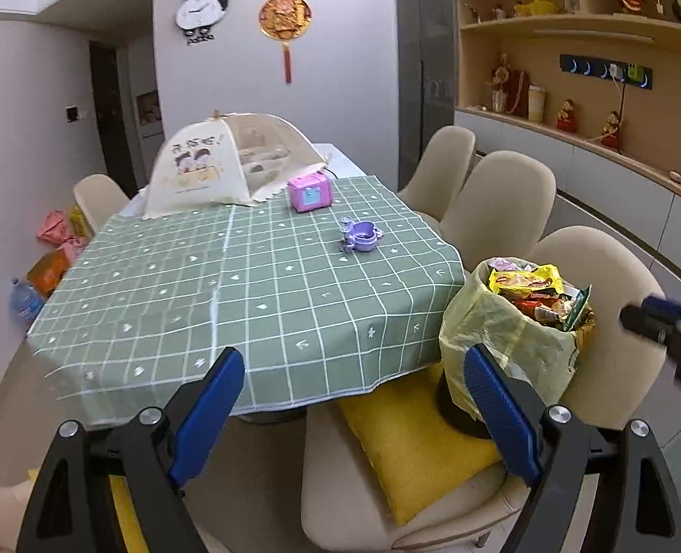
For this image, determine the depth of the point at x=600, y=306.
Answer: Maybe 370 mm.
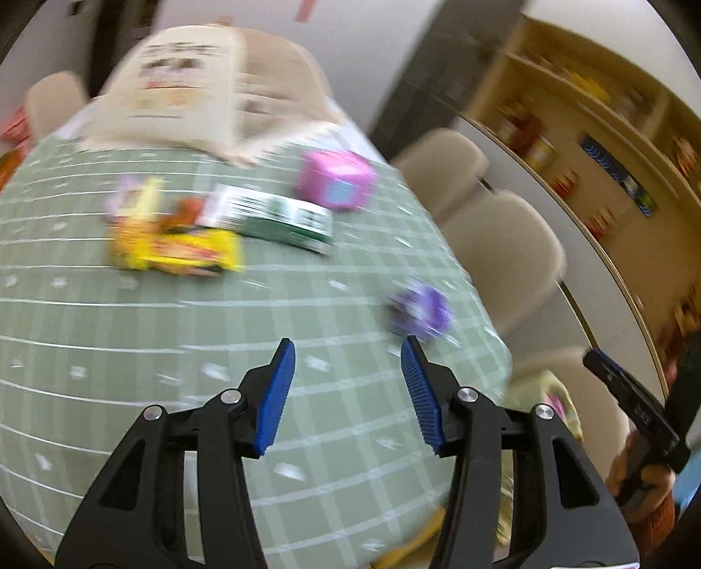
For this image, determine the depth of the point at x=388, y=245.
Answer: Maybe 422 mm.
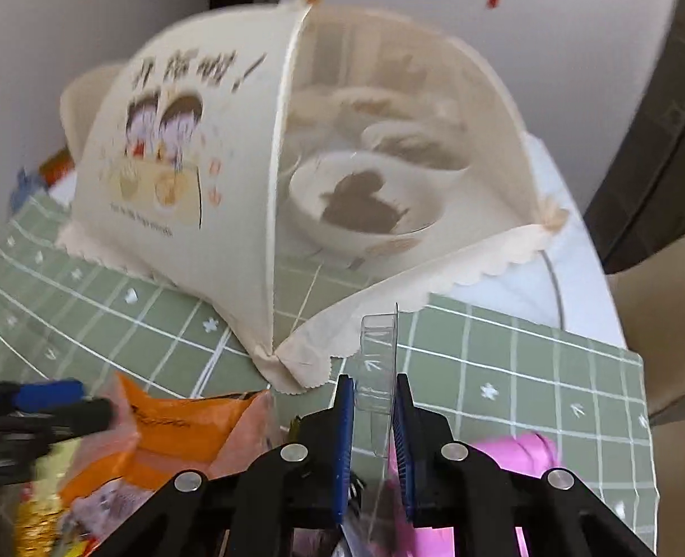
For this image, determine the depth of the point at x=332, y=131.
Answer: Maybe 444 mm.
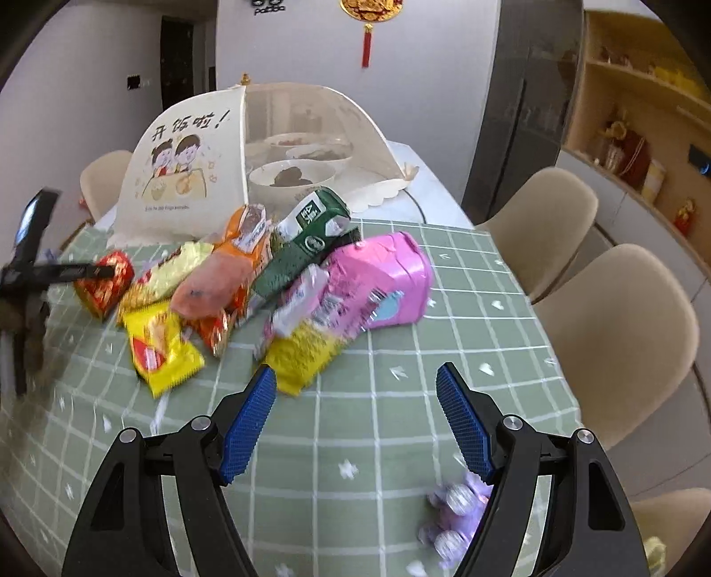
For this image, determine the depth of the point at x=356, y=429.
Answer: Maybe 212 mm.
